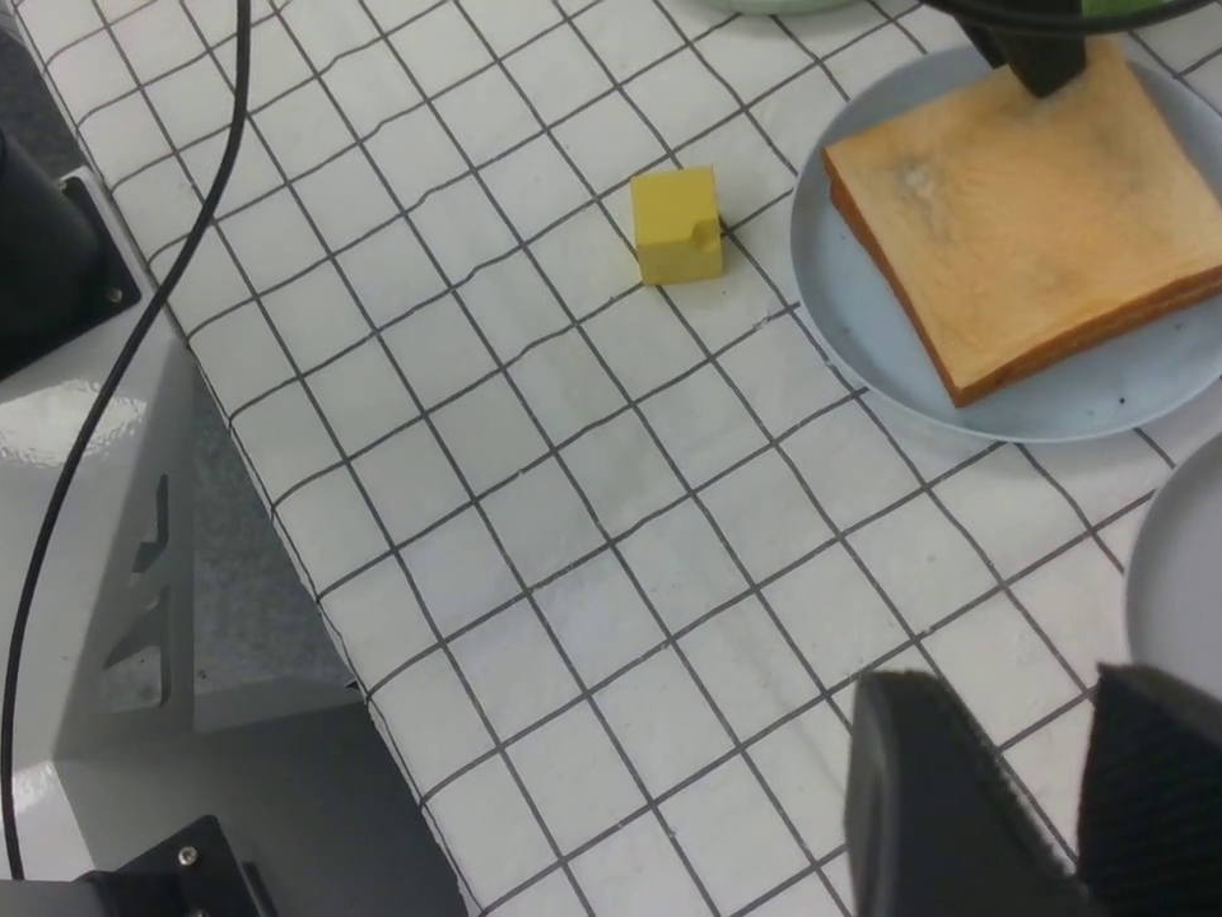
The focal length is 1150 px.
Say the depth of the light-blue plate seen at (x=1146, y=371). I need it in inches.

Its depth is about 18.2 inches.

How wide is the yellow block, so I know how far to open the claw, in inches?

That'd be about 1.4 inches.

